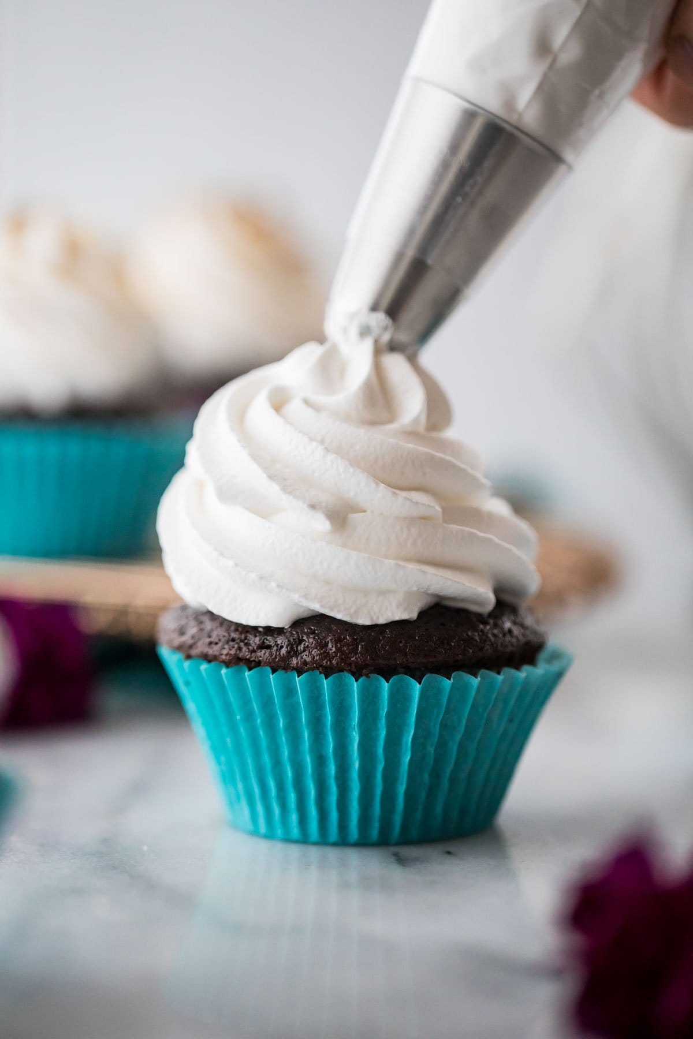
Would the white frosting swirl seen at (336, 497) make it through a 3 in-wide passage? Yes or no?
yes
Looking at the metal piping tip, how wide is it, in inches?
1.0 in
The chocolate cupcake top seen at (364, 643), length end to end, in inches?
2.6 in
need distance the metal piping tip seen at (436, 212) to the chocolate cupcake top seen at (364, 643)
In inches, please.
3.0 in
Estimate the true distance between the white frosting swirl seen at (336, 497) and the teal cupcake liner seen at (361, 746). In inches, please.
1.7 in
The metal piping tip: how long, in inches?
1.8 in
